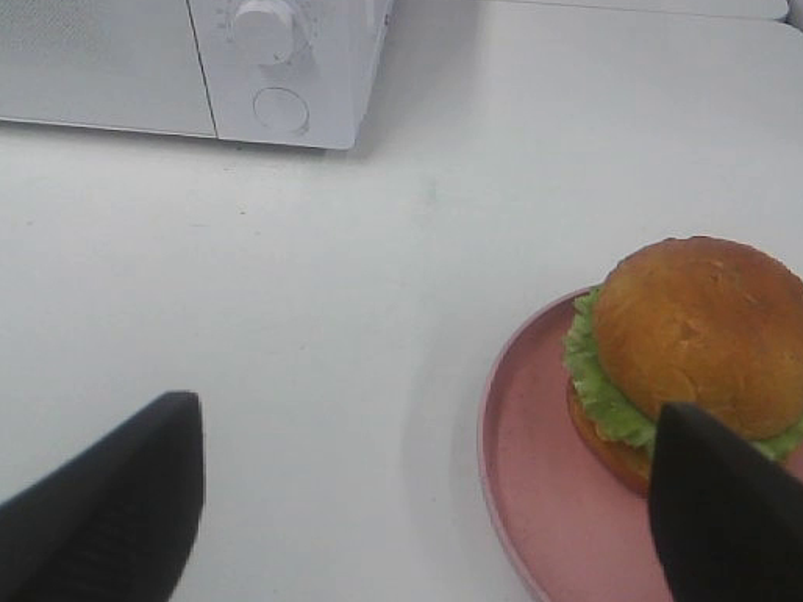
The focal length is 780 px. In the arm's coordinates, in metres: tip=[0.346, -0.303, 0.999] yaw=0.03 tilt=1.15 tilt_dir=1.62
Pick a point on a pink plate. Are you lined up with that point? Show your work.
Pink plate: pixel (572, 527)
Where the gripper would land, going straight down: below the picture
Offset right in the picture: about 0.060 m
Offset up in the picture: about 0.096 m
Picture right, in the arm's axes = (cos(yaw), sin(yaw)) = (cos(0.03), sin(0.03)) = (1.000, 0.030)
Picture up, in the arm's axes = (-sin(yaw), cos(yaw)) = (-0.030, 1.000)
Move = offset right * picture right + offset up * picture up = 0.060 * (1.000, 0.030) + 0.096 * (-0.030, 1.000) = (0.057, 0.098) m
New position = tip + move = (0.346, -0.303) + (0.057, 0.098) = (0.403, -0.205) m
Length of the move = sqrt(0.057^2 + 0.098^2) = 0.113 m
Lined up (within 0.02 m)? 0.113 >= 0.02, so no
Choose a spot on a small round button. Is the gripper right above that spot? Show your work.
Small round button: pixel (281, 111)
Where the gripper would land, going straight down: below the picture
Offset right in the picture: about -0.097 m
Offset up in the picture: about 0.348 m
Picture right, in the arm's axes = (cos(yaw), sin(yaw)) = (cos(0.03), sin(0.03)) = (1.000, 0.030)
Picture up, in the arm's axes = (-sin(yaw), cos(yaw)) = (-0.030, 1.000)
Move = offset right * picture right + offset up * picture up = -0.097 * (1.000, 0.030) + 0.348 * (-0.030, 1.000) = (-0.107, 0.345) m
New position = tip + move = (0.346, -0.303) + (-0.107, 0.345) = (0.239, 0.042) m
Length of the move = sqrt((-0.107)^2 + 0.345^2) = 0.361 m
Lined up (within 0.02 m)? 0.361 >= 0.02, so no
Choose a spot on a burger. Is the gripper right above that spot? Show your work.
Burger: pixel (705, 322)
Where the gripper would land, going straight down: below the picture
Offset right in the picture: about 0.107 m
Offset up in the picture: about 0.136 m
Picture right, in the arm's axes = (cos(yaw), sin(yaw)) = (cos(0.03), sin(0.03)) = (1.000, 0.030)
Picture up, in the arm's axes = (-sin(yaw), cos(yaw)) = (-0.030, 1.000)
Move = offset right * picture right + offset up * picture up = 0.107 * (1.000, 0.030) + 0.136 * (-0.030, 1.000) = (0.103, 0.139) m
New position = tip + move = (0.346, -0.303) + (0.103, 0.139) = (0.449, -0.164) m
Length of the move = sqrt(0.103^2 + 0.139^2) = 0.173 m
Lined up (within 0.02 m)? 0.173 >= 0.02, so no
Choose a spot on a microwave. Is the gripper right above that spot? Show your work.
Microwave: pixel (219, 19)
Where the gripper would land, going straight down: below the picture
Offset right in the picture: about -0.122 m
Offset up in the picture: about 0.348 m
Picture right, in the arm's axes = (cos(yaw), sin(yaw)) = (cos(0.03), sin(0.03)) = (1.000, 0.030)
Picture up, in the arm's axes = (-sin(yaw), cos(yaw)) = (-0.030, 1.000)
Move = offset right * picture right + offset up * picture up = -0.122 * (1.000, 0.030) + 0.348 * (-0.030, 1.000) = (-0.132, 0.344) m
New position = tip + move = (0.346, -0.303) + (-0.132, 0.344) = (0.214, 0.041) m
Length of the move = sqrt((-0.132)^2 + 0.344^2) = 0.368 m
Lined up (within 0.02 m)? 0.368 >= 0.02, so no
